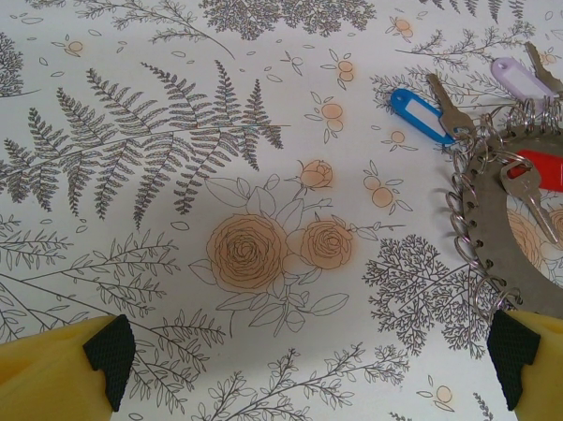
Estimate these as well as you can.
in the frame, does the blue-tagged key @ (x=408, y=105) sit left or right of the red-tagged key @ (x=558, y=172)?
left
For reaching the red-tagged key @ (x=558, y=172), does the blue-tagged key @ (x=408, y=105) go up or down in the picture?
down
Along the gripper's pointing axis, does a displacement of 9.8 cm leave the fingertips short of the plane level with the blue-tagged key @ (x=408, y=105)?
yes
